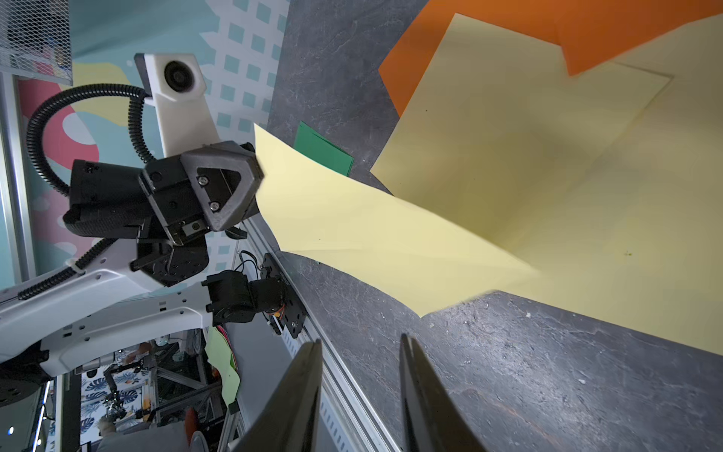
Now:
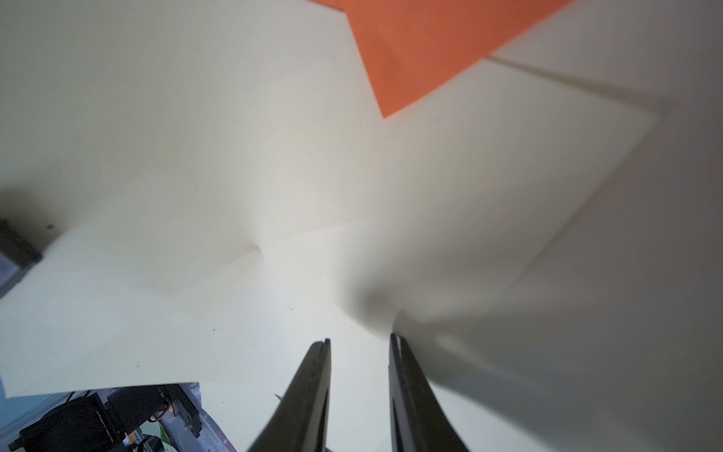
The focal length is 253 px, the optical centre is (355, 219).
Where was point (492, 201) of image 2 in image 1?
[606, 106]
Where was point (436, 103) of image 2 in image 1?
[589, 75]
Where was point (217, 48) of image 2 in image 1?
[483, 59]
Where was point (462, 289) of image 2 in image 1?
[586, 145]
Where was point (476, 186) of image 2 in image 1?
[600, 102]
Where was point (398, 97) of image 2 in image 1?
[573, 74]
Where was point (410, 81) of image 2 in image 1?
[579, 68]
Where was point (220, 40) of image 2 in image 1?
[487, 56]
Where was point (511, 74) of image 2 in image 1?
[619, 65]
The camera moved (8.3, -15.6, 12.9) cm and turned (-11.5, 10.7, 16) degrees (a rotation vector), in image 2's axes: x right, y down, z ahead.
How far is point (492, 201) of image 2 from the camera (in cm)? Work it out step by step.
Match in image 1: (606, 106)
Lens distortion: small, but non-square pixels can throw off triangulation
Depth by eye ≈ 6.4 cm
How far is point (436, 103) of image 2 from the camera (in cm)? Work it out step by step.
Match in image 1: (589, 75)
Lens distortion: small, but non-square pixels can throw off triangulation
Depth by eye ≈ 6.4 cm
